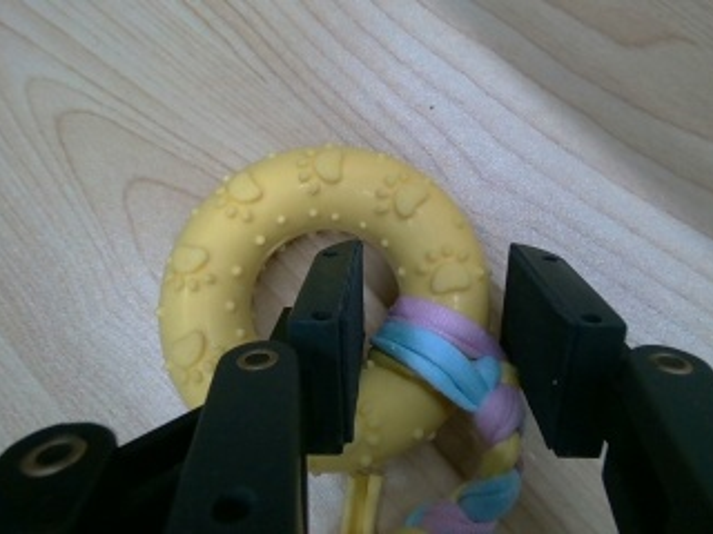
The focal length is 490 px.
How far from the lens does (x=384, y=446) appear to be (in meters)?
0.08

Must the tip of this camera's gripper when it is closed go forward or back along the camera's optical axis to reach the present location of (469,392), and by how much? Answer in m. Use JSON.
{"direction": "back", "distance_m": 0.036}

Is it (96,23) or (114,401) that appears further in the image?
(96,23)

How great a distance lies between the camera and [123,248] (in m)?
0.12

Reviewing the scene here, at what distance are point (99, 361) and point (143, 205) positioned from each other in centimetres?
3.9

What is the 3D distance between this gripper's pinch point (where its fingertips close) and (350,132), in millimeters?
47

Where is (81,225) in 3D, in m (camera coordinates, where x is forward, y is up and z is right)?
(0.128, 0.010, -0.069)

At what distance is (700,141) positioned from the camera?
113mm

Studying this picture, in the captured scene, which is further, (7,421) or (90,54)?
(90,54)

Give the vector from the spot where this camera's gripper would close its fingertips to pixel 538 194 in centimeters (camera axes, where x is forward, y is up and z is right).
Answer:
(0.4, 2.4, 2.6)

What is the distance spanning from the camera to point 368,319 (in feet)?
0.33

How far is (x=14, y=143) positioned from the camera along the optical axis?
0.14m

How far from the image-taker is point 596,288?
0.11 meters

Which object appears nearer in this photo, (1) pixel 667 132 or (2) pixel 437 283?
(2) pixel 437 283

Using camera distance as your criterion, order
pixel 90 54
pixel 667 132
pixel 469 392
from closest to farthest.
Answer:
pixel 469 392 → pixel 667 132 → pixel 90 54

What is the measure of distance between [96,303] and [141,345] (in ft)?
0.05

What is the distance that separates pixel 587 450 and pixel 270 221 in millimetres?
67

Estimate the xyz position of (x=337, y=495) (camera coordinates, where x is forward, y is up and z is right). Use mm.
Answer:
(106, -50, -4)

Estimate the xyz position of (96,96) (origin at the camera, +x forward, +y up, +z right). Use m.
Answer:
(0.136, 0.046, -0.070)

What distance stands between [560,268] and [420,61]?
0.244 feet

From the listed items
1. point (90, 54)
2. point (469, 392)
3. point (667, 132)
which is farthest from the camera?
point (90, 54)

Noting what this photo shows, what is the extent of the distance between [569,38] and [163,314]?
0.12 metres

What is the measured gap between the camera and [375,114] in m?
0.12

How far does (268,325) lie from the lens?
112 mm

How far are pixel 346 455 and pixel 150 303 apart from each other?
0.218ft

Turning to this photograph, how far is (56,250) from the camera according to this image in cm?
12.7

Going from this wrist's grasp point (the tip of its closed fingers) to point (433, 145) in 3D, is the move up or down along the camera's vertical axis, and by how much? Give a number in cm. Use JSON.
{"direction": "up", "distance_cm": 3.7}
